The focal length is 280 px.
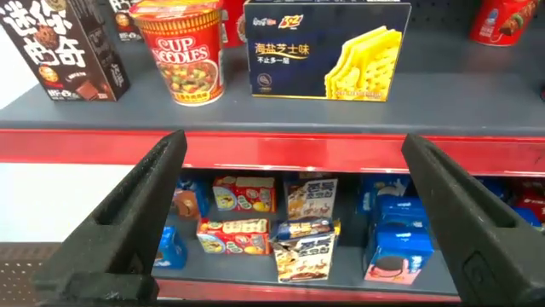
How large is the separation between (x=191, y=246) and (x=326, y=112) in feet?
1.598

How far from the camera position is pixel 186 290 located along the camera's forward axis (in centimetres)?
59.2

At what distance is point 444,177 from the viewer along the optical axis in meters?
0.095

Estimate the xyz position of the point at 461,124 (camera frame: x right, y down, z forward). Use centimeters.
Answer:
(19.9, -3.4, 29.0)

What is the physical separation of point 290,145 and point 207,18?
147 mm

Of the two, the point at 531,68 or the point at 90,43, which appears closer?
the point at 90,43

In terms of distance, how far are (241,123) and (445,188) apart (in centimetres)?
22.9

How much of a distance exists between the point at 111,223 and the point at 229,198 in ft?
1.986

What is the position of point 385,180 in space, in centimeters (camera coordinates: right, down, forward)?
(25.6, 5.4, 63.0)

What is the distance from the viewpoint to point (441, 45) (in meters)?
0.437

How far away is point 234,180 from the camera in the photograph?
65.8 centimetres

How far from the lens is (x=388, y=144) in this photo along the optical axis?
0.281 meters

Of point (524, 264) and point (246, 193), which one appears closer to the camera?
point (524, 264)

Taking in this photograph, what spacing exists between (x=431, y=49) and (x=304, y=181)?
0.319 metres

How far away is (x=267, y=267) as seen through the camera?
59.9 cm

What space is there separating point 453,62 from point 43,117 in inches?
21.27

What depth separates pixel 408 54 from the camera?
41.8cm

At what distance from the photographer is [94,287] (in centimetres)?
6.1

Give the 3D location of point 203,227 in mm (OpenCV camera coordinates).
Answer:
(-141, 147, 581)

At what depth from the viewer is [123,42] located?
484 mm

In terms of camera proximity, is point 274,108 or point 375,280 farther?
point 375,280

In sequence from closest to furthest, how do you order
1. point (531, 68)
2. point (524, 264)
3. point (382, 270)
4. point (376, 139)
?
point (524, 264) < point (376, 139) < point (531, 68) < point (382, 270)

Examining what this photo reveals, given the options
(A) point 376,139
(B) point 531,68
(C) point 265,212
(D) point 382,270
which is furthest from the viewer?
(C) point 265,212
